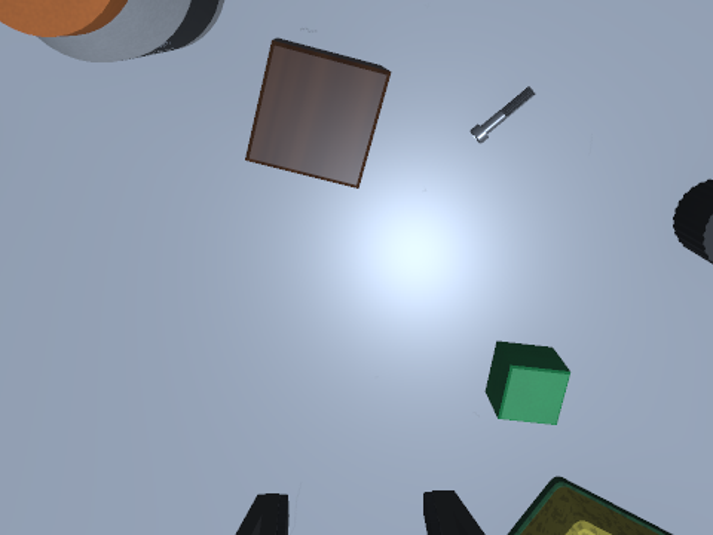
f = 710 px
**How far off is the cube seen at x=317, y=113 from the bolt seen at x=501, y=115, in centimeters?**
7.2

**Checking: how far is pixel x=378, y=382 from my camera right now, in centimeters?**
28.7

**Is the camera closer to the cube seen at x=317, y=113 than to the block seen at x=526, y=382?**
yes

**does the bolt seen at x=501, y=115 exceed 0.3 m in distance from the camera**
no

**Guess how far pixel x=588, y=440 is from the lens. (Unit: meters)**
0.301

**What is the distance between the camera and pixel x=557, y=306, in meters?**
0.281

